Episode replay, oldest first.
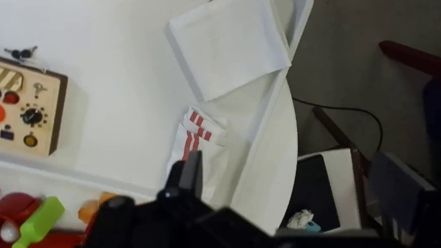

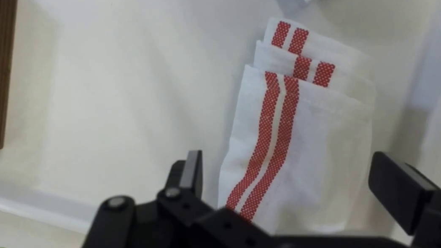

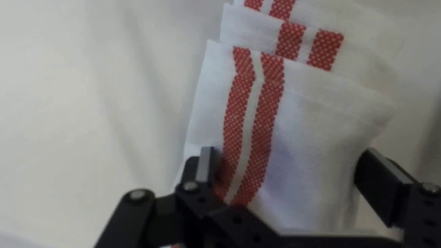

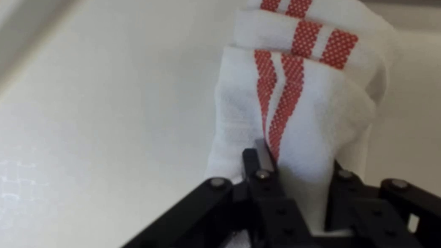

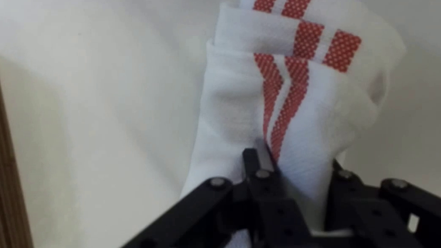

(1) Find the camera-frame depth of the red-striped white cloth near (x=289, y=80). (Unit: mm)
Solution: 139 millimeters
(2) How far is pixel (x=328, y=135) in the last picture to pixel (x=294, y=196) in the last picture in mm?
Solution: 30 millimeters
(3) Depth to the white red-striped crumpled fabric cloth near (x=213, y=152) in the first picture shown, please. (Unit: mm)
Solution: 559 millimeters
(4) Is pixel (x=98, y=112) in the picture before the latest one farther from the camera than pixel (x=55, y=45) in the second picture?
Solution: No
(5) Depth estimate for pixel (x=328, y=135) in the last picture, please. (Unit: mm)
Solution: 127 millimeters
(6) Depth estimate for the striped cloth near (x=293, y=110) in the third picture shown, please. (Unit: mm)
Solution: 136 millimeters
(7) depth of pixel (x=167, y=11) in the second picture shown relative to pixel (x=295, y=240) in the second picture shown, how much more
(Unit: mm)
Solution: 160 millimeters
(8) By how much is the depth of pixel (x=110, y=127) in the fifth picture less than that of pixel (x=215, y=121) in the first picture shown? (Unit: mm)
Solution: 356 millimeters
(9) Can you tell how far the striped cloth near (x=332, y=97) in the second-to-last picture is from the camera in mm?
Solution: 132 millimeters
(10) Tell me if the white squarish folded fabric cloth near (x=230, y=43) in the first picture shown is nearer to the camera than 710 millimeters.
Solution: Yes
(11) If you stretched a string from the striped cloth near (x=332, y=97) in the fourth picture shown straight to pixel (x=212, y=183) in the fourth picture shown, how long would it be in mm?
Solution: 63 millimeters
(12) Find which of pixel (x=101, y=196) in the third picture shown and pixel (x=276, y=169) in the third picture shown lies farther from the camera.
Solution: Pixel (x=101, y=196) in the third picture shown
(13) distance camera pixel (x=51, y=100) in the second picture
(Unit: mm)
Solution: 279 millimeters
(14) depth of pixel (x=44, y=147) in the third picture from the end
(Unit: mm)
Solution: 201 millimeters
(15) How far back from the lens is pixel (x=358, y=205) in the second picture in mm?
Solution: 256 millimeters
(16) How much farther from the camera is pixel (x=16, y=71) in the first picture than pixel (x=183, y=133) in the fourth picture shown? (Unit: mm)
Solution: 306 millimeters
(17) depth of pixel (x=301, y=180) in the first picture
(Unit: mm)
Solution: 1006 millimeters
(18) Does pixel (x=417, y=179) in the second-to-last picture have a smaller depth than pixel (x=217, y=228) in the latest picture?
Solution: No
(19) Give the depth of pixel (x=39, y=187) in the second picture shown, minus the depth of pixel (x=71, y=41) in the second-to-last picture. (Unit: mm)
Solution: 80 millimeters
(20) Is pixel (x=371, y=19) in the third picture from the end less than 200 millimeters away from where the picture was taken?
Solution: Yes
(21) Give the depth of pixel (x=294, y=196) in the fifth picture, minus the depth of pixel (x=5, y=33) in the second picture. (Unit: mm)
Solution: -139 millimeters
